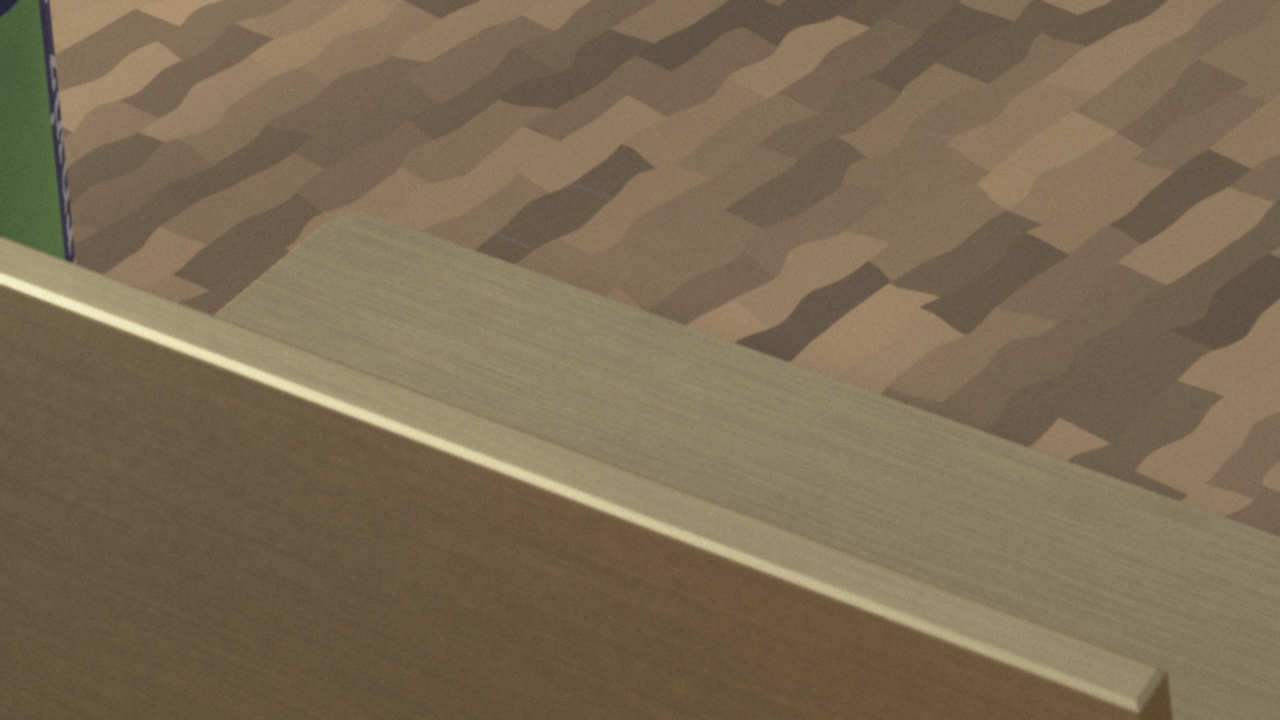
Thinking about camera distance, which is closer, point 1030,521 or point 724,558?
point 724,558

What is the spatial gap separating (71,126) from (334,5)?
0.08 metres

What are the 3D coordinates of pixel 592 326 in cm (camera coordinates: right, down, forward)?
(-1.0, -0.7, 112.3)

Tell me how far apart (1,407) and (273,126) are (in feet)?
1.32

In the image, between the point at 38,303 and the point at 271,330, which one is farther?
the point at 271,330

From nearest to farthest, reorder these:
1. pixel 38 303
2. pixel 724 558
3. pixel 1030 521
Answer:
pixel 724 558 → pixel 38 303 → pixel 1030 521

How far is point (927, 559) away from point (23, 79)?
8.08 inches

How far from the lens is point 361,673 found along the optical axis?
81.1 centimetres

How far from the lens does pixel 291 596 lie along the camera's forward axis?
0.81 metres

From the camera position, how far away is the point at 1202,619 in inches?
40.85

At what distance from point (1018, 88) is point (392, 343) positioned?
0.18 metres

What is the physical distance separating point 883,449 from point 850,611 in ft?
1.20

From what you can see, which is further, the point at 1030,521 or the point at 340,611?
the point at 1030,521

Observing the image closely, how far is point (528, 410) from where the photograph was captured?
43.25 inches

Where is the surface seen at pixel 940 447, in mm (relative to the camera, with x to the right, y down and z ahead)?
(62, 18, 1085)

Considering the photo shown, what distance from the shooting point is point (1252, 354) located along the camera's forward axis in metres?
1.13

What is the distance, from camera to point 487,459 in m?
0.75

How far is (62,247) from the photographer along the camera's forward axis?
3.558ft

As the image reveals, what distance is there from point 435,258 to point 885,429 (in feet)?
0.38

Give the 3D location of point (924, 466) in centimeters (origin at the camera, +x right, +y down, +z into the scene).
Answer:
(5.9, 2.2, 108.0)

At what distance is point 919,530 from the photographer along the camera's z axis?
1063 mm

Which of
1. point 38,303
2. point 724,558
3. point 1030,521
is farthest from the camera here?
point 1030,521

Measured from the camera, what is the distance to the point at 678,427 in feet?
3.58
